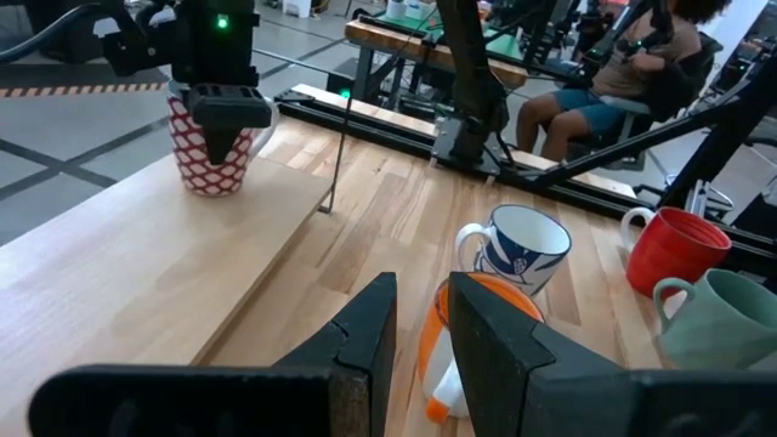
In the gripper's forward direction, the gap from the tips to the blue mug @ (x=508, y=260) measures 255 millimetres.
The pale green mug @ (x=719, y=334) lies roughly 444 millimetres from the fingertips.
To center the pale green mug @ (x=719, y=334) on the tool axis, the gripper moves 324 millimetres right and 188 millimetres down.
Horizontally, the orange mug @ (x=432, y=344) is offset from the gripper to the right.
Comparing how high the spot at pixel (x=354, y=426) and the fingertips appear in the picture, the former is lower.
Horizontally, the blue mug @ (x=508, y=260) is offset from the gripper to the right.
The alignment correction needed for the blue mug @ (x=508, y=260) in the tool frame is 104 millimetres right and 112 millimetres down.
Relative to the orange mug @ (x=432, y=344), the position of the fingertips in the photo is higher.
